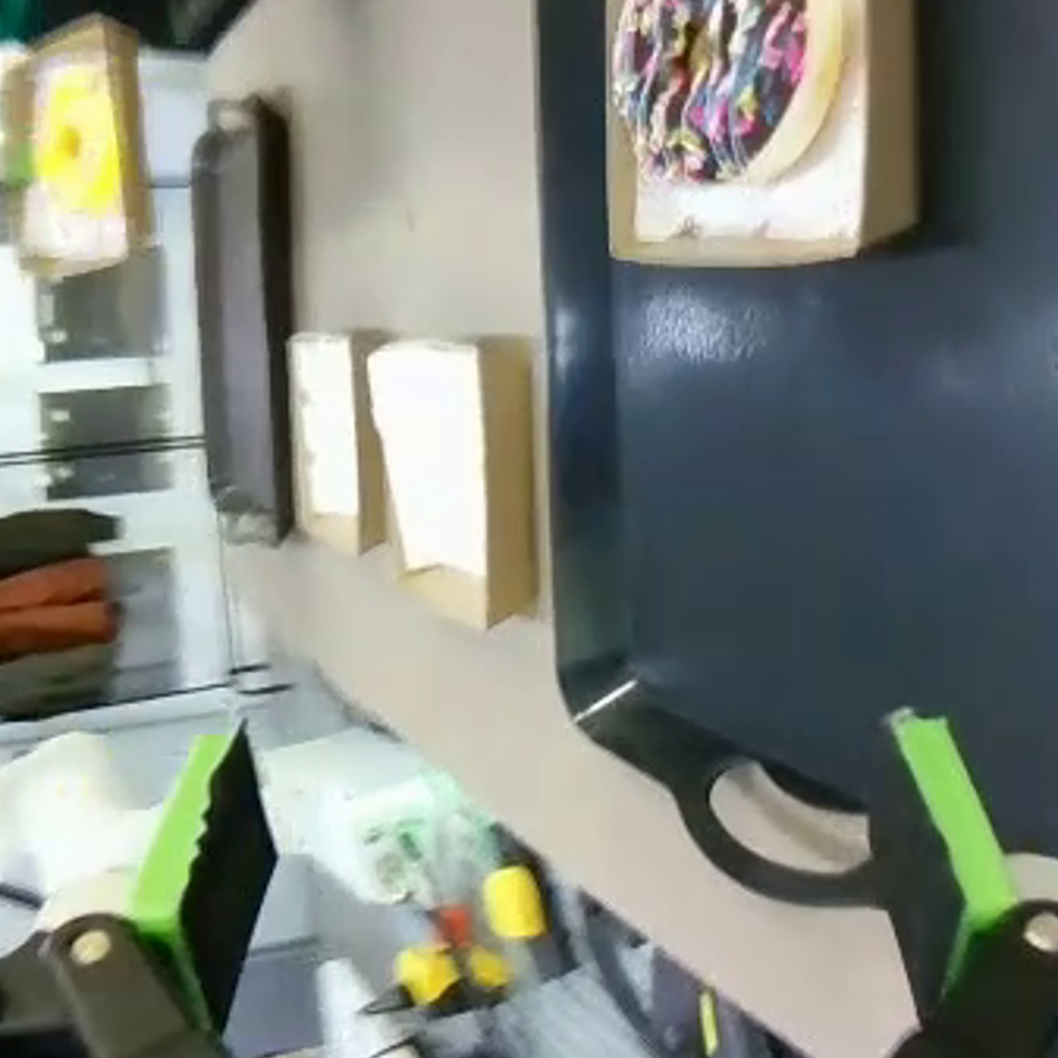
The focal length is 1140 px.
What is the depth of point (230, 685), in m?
4.330
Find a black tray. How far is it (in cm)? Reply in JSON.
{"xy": [849, 488], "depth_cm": 36.8}
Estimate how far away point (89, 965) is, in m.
0.086
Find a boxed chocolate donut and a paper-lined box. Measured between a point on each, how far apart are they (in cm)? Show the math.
Boxed chocolate donut: pixel (761, 32), depth ≈ 32.6 cm
Paper-lined box: pixel (453, 400), depth ≈ 60.5 cm
Gap in the image plane ≈ 15.4 cm
Depth gap = 60.5 - 32.6 = 27.9 cm
Total distance = √(gap in the image plane² + depth gap²) = √(15.4² + 27.9²) = 31.9 cm
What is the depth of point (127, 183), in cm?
63.0
